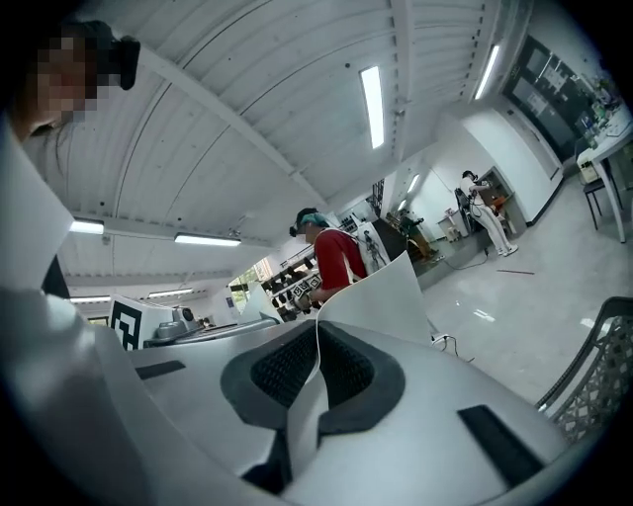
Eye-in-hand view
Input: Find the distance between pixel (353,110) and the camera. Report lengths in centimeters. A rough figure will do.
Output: 165 cm
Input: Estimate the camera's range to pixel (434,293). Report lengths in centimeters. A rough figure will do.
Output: 240 cm
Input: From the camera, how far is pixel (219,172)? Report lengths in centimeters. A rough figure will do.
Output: 166 cm
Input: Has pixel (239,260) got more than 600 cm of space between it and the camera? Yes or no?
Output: no
